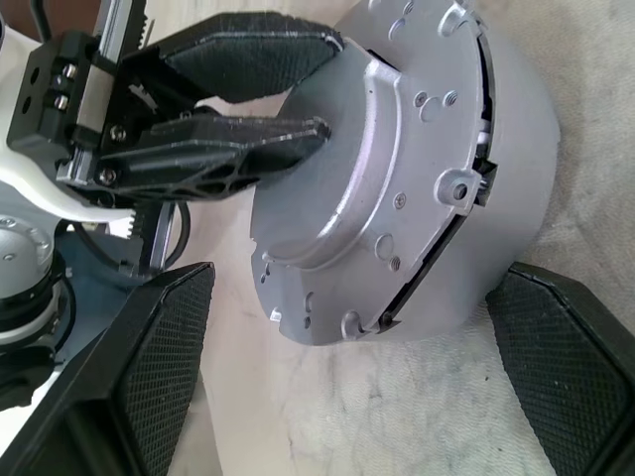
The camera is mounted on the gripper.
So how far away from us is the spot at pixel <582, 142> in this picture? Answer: ~9.2 centimetres.
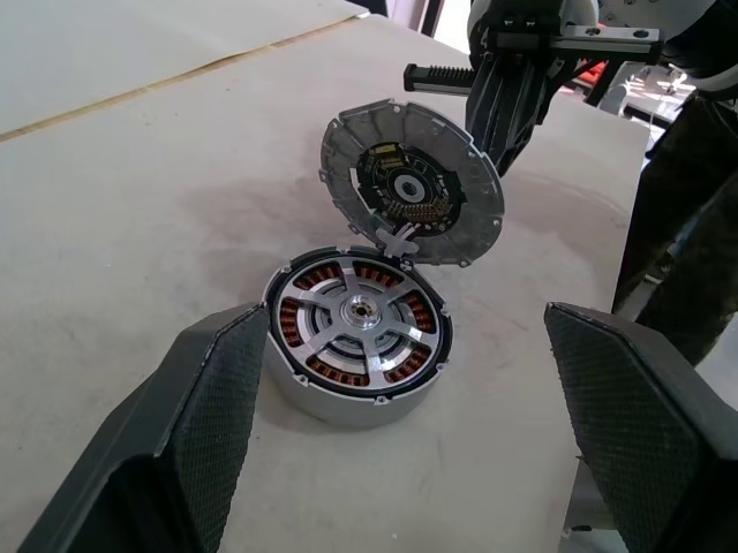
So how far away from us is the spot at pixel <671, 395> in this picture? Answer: ~6.4 centimetres.
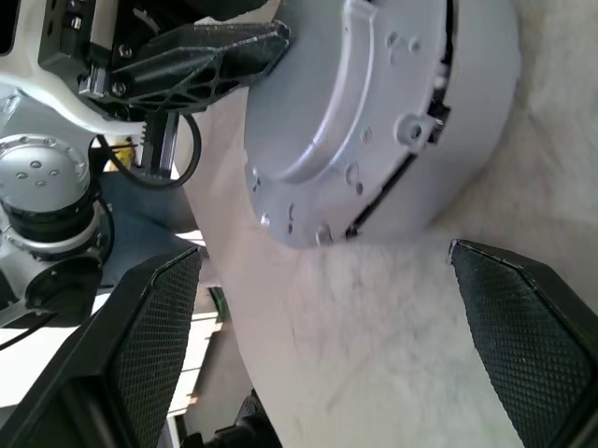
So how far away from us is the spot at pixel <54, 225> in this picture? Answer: ~24.8 centimetres.
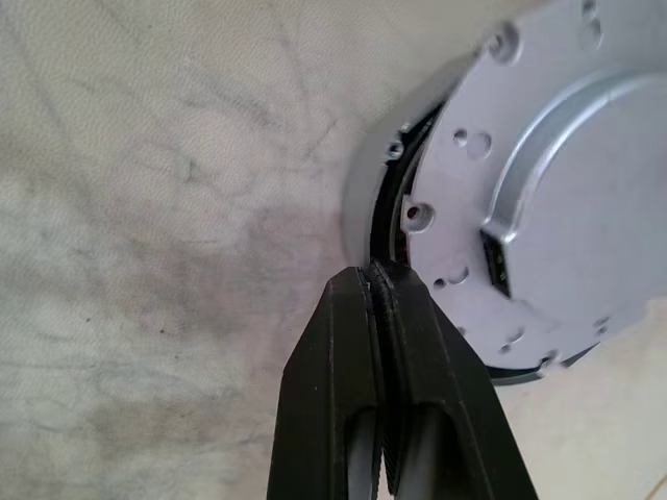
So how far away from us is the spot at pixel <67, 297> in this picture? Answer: ~10.0 centimetres.
